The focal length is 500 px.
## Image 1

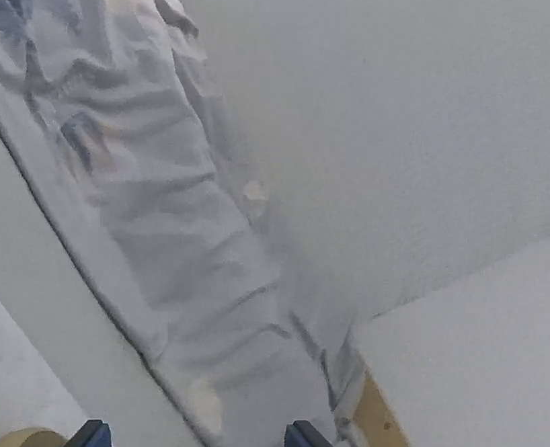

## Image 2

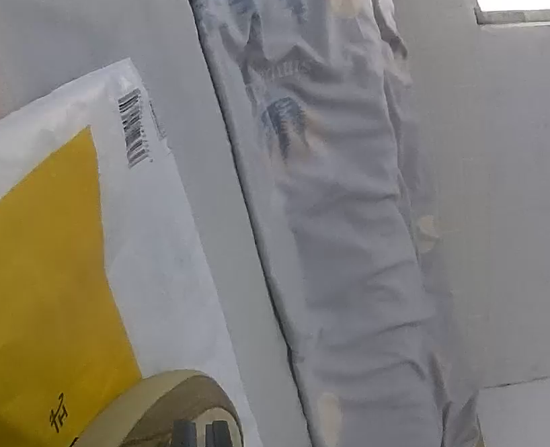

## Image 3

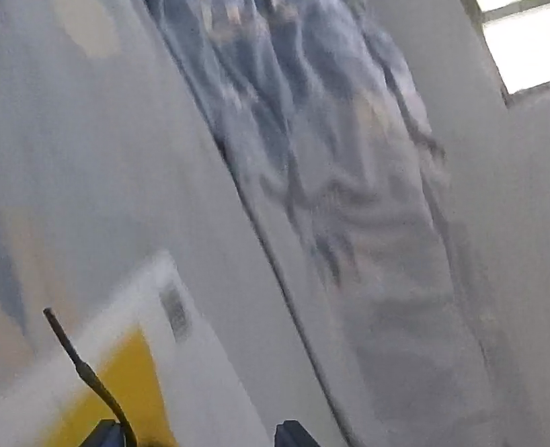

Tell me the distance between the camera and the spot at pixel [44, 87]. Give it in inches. 11.1 inches.
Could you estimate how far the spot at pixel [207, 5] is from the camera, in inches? 25.7 inches.
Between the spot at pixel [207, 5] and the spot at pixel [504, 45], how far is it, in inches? 40.0 inches.
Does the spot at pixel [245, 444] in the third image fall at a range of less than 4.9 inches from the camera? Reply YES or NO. NO.
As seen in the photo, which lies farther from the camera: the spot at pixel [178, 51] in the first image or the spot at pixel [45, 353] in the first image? The spot at pixel [178, 51] in the first image.
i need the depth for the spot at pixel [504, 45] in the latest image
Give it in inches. 50.8 inches.
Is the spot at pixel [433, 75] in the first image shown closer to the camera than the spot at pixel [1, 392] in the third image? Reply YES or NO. NO.
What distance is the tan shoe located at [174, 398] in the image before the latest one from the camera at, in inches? 7.5 inches.
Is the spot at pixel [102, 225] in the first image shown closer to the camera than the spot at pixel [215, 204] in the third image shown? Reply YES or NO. NO.
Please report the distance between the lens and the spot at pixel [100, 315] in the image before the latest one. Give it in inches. 7.4 inches.
